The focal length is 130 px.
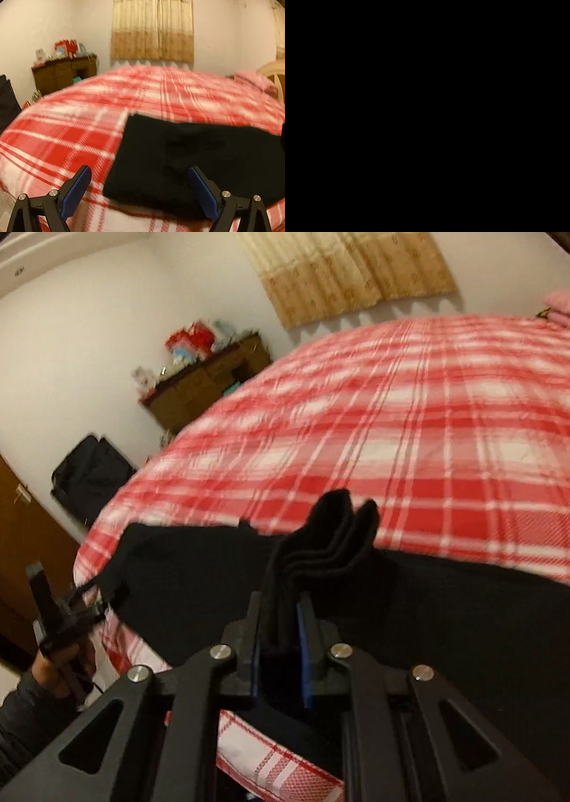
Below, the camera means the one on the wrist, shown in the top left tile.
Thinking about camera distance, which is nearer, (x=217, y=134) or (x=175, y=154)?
(x=175, y=154)

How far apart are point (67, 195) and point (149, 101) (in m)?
0.262

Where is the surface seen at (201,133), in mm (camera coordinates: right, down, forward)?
(82, 22, 159)

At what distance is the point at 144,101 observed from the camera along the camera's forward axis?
29.3 cm

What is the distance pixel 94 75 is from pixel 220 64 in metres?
2.405

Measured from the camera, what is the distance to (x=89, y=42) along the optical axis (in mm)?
2103

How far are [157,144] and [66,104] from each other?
20.8 centimetres

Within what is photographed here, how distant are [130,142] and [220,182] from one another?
11.4cm

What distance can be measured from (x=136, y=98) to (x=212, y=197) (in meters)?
0.271

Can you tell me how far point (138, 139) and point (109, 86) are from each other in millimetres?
290

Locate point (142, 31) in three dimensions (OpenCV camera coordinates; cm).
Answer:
(0.3, -150.2, 188.7)

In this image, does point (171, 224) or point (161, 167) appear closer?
point (171, 224)

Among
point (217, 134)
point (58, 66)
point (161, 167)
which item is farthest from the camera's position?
point (58, 66)

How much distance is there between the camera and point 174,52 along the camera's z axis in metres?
1.980

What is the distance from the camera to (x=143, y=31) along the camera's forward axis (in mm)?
1884

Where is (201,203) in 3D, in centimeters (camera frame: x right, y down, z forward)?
(4.6, 6.4, 7.1)

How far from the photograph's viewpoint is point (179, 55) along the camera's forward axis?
1987mm

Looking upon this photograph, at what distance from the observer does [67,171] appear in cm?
10.7

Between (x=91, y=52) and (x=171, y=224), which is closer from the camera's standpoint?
(x=171, y=224)

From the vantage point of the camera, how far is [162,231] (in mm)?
73

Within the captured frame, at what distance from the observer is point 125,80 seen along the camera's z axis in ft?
1.579

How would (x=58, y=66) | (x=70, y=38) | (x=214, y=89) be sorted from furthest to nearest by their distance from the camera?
(x=70, y=38) → (x=58, y=66) → (x=214, y=89)

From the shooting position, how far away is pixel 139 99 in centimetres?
30.2
